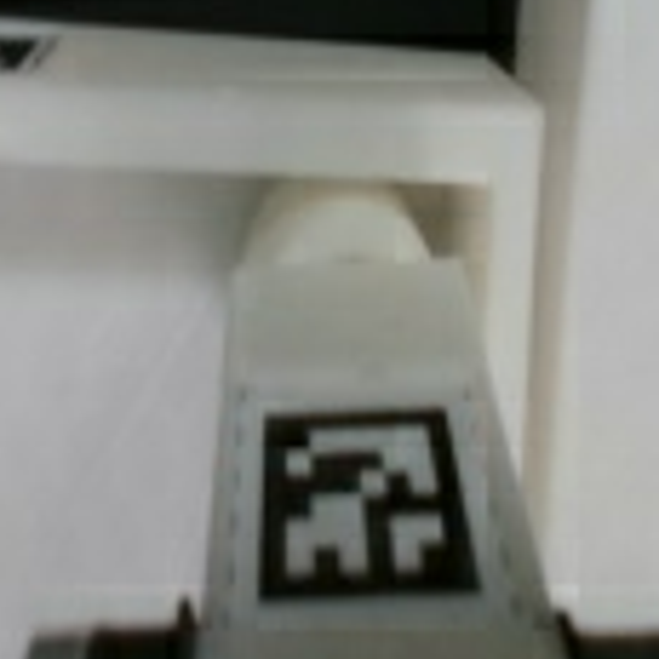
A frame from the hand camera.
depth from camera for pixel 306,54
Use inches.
Around 5.5 inches.
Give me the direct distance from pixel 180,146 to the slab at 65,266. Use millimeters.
Just about 42 millimeters.
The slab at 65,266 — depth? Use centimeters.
Estimated at 14.6 centimeters.
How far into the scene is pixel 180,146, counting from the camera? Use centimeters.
That's 11.1 centimeters.
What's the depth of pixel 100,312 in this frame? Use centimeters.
Roughly 14.7 centimeters.
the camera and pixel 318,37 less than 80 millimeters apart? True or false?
False
